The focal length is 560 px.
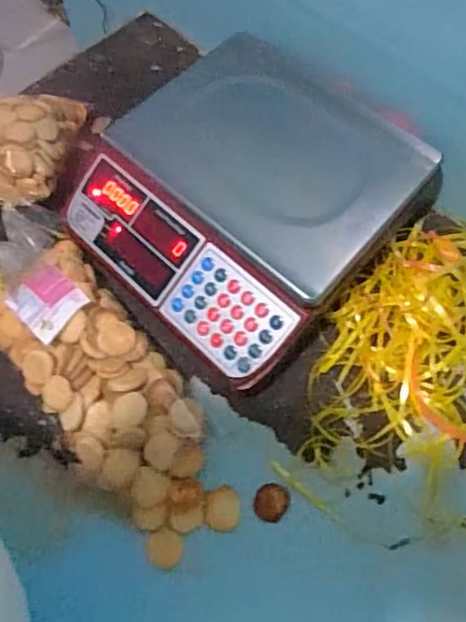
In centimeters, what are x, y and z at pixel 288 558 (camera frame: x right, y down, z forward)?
(4.8, 20.0, 53.1)

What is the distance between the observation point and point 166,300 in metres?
0.584

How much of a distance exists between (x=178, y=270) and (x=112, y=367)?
0.365 feet

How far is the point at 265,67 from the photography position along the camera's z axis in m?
0.626

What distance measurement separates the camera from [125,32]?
2.618 ft

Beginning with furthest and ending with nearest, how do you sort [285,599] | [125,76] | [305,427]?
[125,76] → [305,427] → [285,599]

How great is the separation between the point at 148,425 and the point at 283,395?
134mm

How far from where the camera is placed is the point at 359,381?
58.5 cm

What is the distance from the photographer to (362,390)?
583 millimetres

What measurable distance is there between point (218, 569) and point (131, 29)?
2.357 feet

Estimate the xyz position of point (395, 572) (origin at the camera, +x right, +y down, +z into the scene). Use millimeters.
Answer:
(139, 212, 529)

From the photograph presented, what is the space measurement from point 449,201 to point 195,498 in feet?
1.417

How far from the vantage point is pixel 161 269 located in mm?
588

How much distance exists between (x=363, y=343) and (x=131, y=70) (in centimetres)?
51.1

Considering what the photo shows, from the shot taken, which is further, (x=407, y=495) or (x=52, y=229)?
(x=52, y=229)

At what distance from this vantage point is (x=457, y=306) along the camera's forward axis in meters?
0.596

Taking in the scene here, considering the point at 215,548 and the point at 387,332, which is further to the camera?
the point at 387,332

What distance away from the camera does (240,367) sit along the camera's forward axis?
554mm

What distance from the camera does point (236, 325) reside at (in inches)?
21.88

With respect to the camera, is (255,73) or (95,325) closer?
(95,325)

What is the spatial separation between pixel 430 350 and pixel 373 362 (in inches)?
2.31

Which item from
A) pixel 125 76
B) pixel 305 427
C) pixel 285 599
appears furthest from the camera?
pixel 125 76

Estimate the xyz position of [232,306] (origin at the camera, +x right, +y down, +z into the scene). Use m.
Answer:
(0.000, -0.011, 0.556)
